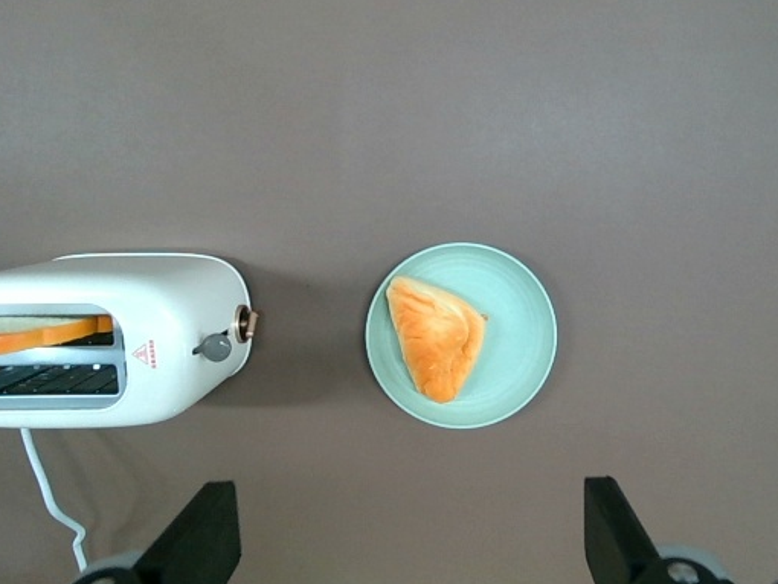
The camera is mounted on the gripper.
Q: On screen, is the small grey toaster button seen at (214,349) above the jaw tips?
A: yes
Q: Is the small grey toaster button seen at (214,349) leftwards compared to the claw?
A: yes
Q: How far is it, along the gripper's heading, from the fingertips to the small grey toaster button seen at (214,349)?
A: 34.4 cm
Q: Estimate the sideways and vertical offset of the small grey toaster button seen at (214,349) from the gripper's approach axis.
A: left 19.8 cm / down 5.8 cm
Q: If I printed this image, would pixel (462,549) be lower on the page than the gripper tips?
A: yes
